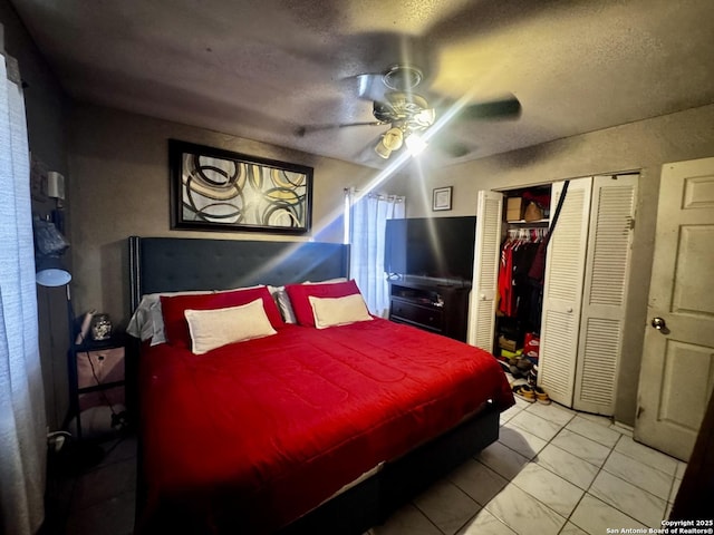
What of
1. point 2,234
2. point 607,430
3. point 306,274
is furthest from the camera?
point 306,274

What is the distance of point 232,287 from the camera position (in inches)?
110

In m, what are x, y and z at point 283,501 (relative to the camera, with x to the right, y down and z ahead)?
(-0.26, 0.82, 1.03)

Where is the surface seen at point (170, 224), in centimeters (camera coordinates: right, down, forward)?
(-162, -37, 254)

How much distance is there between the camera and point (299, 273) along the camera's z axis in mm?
3182

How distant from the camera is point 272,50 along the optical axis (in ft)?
4.99

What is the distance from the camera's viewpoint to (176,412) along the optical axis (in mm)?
1229

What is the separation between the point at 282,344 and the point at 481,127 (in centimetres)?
235

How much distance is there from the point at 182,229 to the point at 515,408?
10.9 feet

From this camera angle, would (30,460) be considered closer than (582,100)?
Yes

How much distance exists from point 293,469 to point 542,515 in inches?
54.6

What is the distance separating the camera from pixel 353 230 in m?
3.60

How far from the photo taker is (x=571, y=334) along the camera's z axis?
2537 millimetres

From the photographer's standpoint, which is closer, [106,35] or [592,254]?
[106,35]

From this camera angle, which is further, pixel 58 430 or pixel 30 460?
pixel 58 430

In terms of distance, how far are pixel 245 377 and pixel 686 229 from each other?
2.91 metres

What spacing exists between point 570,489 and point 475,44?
247 centimetres

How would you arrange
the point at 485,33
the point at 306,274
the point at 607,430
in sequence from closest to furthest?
the point at 485,33 < the point at 607,430 < the point at 306,274

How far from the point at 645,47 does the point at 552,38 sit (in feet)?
1.54

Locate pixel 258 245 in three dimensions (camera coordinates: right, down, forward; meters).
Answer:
(-0.98, -0.22, 2.92)

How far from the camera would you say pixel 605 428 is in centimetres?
231

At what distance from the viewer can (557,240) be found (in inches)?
104

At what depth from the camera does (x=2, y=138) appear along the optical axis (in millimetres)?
1026
